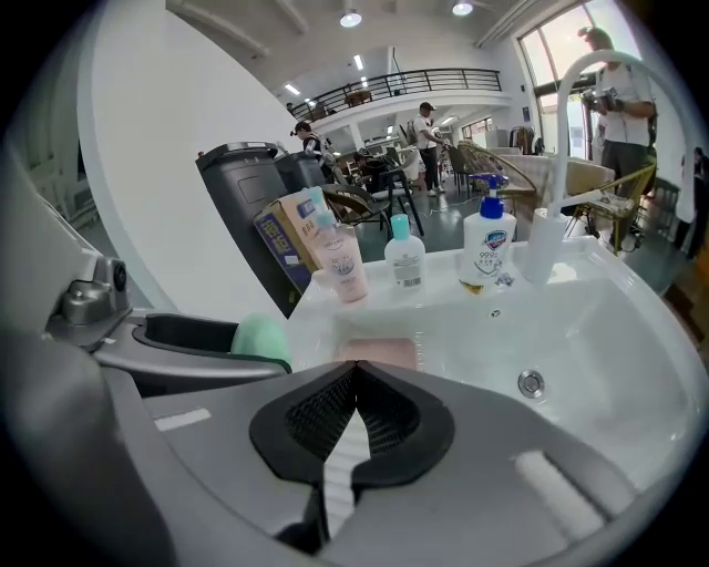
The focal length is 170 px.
is the point at (x=480, y=308) more distant from the lens than the soap @ (x=261, y=333)
a. No
b. Yes
b. Yes
Distance between the soap @ (x=261, y=333) and the point at (x=230, y=268) please
a. 0.412 metres
b. 0.834 metres
c. 1.688 metres
d. 3.420 metres
a. 0.412 metres
Looking at this photo, what's the depth of the white pump bottle @ (x=486, y=249)?
a. 0.112 metres
b. 0.205 metres
b. 0.205 metres
Which one is less deep in the scene, the point at (x=253, y=328) or the pink bottle @ (x=342, y=266)?
a. the point at (x=253, y=328)
b. the pink bottle @ (x=342, y=266)
a. the point at (x=253, y=328)
The point at (x=230, y=268) farther than the point at (x=390, y=245) by?
a. 0.218 metres
b. 0.308 metres
c. 0.155 metres
d. 0.433 metres
c. 0.155 metres
